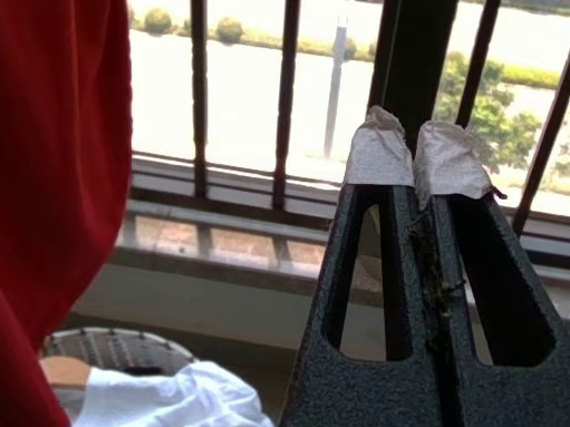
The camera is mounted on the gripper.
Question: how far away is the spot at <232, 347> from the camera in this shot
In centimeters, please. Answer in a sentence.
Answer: In camera coordinates, the spot at <232, 347> has a depth of 129.5 centimeters.

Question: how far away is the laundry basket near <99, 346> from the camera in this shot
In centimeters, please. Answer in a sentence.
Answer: In camera coordinates, the laundry basket near <99, 346> has a depth of 93.3 centimeters.

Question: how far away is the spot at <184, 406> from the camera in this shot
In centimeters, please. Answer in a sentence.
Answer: In camera coordinates, the spot at <184, 406> has a depth of 83.3 centimeters.

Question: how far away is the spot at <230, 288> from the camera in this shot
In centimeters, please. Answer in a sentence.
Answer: In camera coordinates, the spot at <230, 288> has a depth of 122.7 centimeters.

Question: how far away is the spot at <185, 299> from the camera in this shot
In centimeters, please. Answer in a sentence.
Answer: In camera coordinates, the spot at <185, 299> has a depth of 127.5 centimeters.

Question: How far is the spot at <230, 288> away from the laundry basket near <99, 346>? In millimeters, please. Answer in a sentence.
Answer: In the real scene, the spot at <230, 288> and the laundry basket near <99, 346> are separated by 329 millimeters, point to point.

